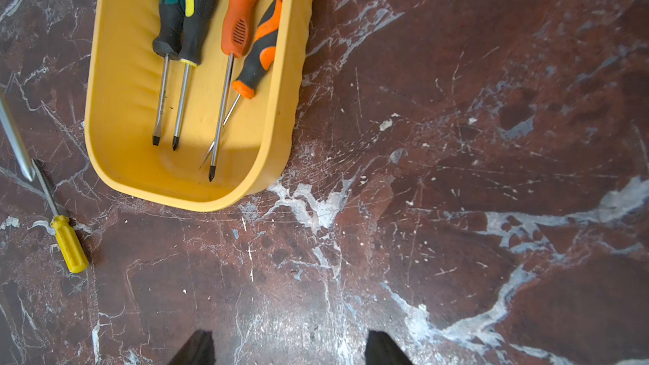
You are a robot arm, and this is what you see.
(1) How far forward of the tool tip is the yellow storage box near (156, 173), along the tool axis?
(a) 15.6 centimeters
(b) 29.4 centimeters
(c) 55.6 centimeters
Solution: (a)
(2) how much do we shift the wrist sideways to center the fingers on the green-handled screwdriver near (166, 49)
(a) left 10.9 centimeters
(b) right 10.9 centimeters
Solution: (a)
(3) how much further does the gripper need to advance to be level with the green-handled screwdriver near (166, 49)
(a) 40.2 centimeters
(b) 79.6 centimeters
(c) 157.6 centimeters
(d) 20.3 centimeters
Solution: (d)
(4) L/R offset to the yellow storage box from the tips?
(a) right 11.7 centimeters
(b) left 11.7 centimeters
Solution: (b)
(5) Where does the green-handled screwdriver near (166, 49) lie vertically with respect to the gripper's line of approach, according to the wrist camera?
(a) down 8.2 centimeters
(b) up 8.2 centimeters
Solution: (b)
